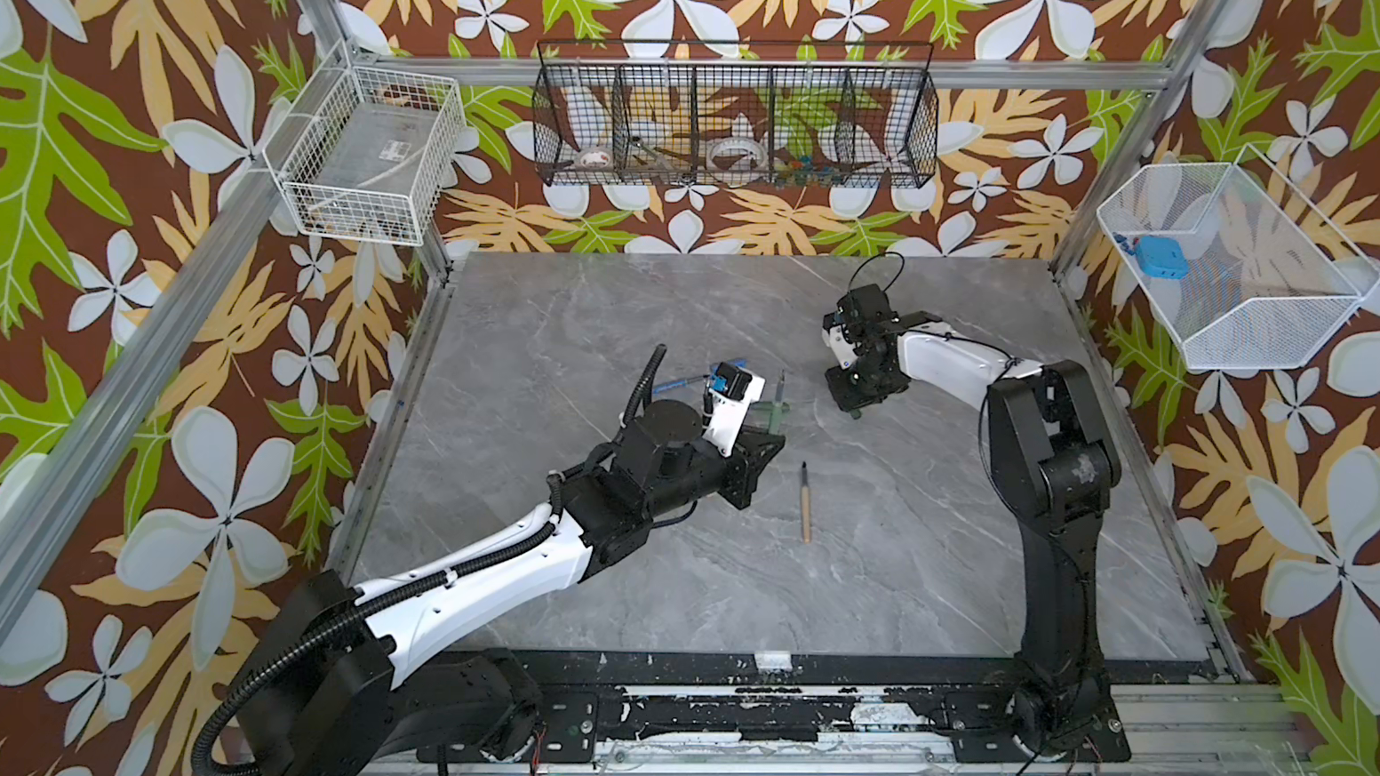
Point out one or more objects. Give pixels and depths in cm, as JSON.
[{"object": "white mesh basket", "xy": [1246, 272], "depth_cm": 82.4}, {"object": "white wire basket", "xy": [367, 154], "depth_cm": 87.4}, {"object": "black wire basket", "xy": [622, 112], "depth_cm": 98.6}, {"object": "blue object in basket", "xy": [1162, 257], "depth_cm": 87.2}, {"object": "black base rail", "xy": [605, 708], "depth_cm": 77.2}]
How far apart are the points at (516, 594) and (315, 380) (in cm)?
56.0
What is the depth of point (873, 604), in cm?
84.7
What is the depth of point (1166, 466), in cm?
98.6
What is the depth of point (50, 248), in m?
0.525
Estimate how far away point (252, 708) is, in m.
0.428
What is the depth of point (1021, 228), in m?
1.206
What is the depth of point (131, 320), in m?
0.598
